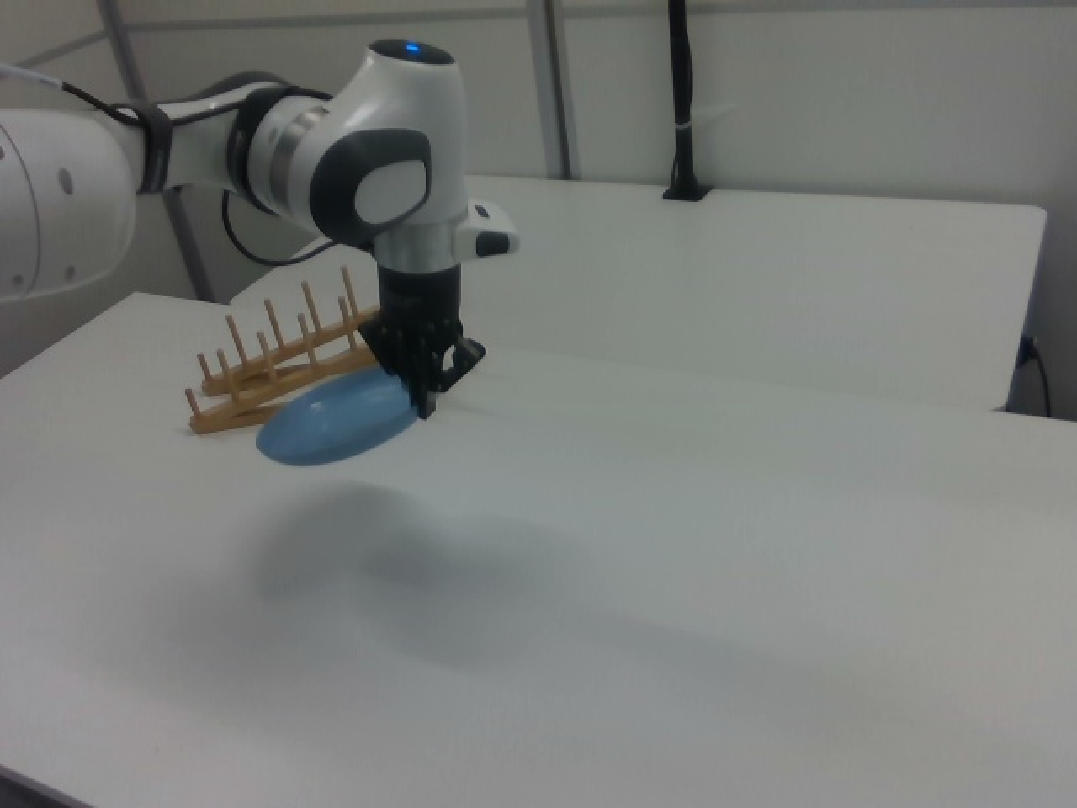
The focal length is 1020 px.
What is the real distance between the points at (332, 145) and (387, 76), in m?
0.078
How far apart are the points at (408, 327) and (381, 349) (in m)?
0.046
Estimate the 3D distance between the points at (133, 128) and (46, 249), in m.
0.177
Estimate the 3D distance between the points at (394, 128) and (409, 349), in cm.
24.7
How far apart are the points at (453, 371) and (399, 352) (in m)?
0.056
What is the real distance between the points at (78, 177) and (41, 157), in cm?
2.2
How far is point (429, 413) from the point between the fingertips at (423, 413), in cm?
1.7
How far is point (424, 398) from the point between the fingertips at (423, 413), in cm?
3.0
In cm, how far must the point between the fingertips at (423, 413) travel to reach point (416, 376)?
4.6
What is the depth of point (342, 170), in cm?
74.8
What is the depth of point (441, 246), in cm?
87.1
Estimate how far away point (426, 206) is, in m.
0.844
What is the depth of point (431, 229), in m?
0.857
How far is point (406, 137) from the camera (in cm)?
78.3
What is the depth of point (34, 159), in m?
0.571
